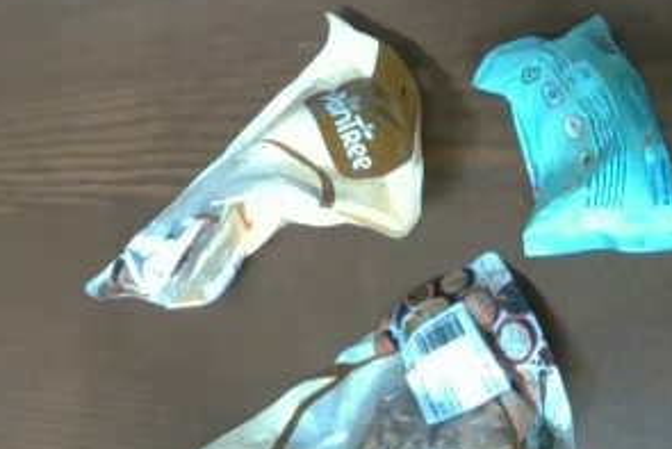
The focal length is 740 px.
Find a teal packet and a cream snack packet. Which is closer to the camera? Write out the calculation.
Teal packet: pixel (613, 203), depth ≈ 32.7 cm
Cream snack packet: pixel (320, 167), depth ≈ 37.3 cm
Depths: 32.7 < 37.3
Closer: teal packet
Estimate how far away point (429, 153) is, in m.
0.405
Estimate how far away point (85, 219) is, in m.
0.481
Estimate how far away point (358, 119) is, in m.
0.385
